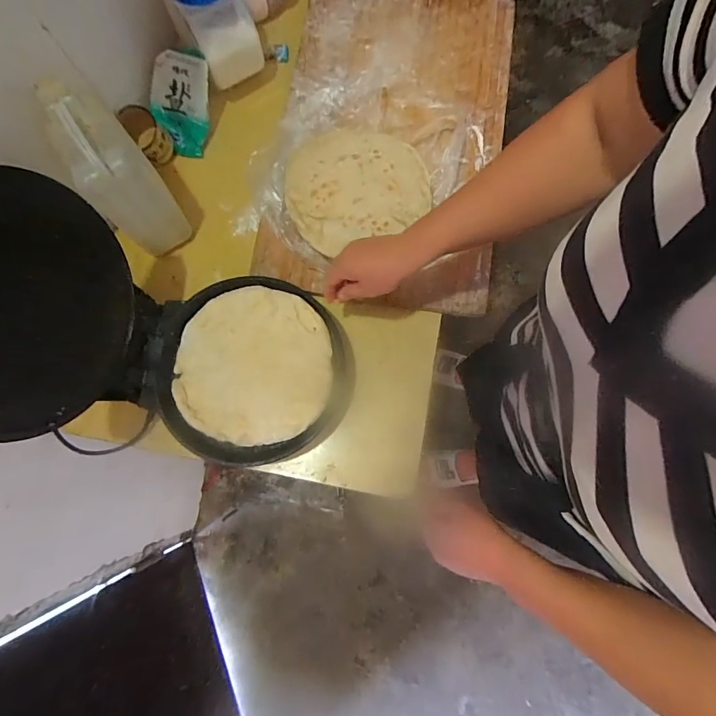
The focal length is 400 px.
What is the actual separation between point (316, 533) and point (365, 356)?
2.921ft

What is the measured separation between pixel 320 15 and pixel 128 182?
58.9 cm

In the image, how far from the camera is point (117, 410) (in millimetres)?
653

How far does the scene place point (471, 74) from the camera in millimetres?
782

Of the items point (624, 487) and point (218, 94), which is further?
point (218, 94)

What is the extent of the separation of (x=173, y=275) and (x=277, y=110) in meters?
0.41

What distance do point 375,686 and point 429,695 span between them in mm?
168

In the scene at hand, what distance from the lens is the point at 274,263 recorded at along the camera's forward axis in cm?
70.2

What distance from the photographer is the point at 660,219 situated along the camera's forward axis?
20.0cm

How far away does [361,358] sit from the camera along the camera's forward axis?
0.71 metres

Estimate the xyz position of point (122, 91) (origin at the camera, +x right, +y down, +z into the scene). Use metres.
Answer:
(-0.603, -0.684, 1.035)

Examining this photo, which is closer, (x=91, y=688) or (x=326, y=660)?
(x=91, y=688)

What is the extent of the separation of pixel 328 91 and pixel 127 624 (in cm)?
149.8

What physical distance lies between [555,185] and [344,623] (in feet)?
4.60

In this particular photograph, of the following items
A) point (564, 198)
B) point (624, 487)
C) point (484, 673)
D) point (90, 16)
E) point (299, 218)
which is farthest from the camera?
point (484, 673)

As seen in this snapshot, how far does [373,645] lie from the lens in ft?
4.25

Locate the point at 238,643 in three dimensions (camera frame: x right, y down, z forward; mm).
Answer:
(-387, 927, 1309)

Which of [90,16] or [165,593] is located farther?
[165,593]

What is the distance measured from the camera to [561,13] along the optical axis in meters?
1.97

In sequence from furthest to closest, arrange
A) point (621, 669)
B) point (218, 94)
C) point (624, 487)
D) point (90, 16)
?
point (90, 16), point (218, 94), point (621, 669), point (624, 487)

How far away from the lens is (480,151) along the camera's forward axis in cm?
75.1

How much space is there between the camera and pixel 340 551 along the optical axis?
4.425 feet

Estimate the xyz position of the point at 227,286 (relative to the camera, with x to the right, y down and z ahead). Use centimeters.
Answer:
(-20.5, -11.2, 63.2)
